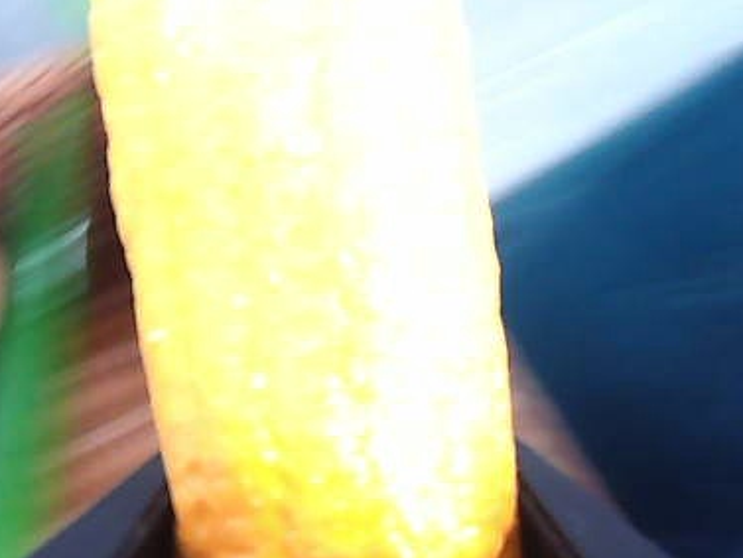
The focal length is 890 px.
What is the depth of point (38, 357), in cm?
27.0
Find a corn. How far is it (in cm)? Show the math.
Position in the image: (278, 24)
Opposite edges: (137, 303), (493, 255)
Apparent size = √((493 - 137)² + (303 - 255)²) = 359 px
Physical size ≈ 3.9 cm
Distance = focal length · physical size / apparent size = 890 · 3.9 / 359 = 9.7 cm
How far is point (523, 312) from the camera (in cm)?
33.5
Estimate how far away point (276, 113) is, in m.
0.087
